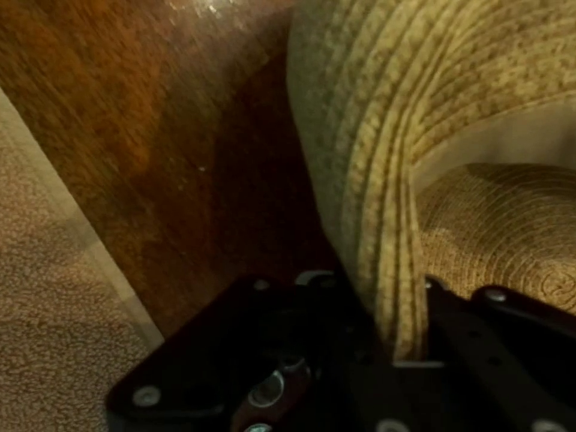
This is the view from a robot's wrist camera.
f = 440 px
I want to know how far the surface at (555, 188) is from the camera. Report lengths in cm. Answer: 20.9
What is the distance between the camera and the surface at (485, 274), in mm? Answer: 220
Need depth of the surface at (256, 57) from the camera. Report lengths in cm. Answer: 18.7
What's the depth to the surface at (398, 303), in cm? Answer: 10.6
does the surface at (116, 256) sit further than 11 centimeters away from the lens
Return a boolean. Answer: True
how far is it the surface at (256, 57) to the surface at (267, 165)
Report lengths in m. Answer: 0.046
